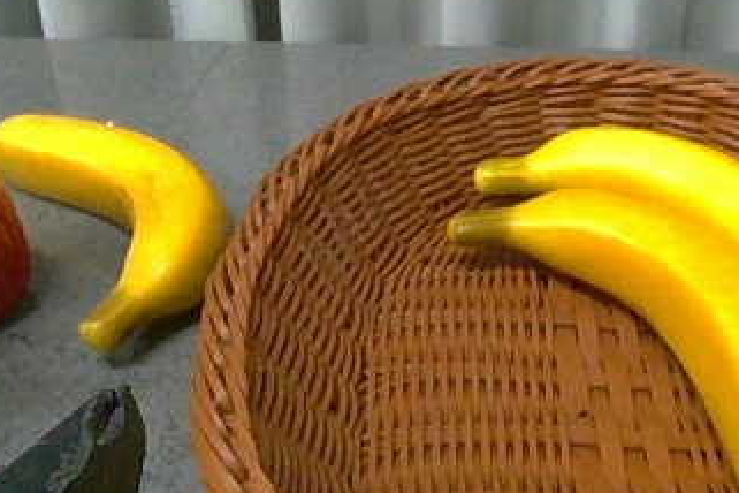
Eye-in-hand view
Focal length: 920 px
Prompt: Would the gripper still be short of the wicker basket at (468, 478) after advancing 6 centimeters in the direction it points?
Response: Yes.

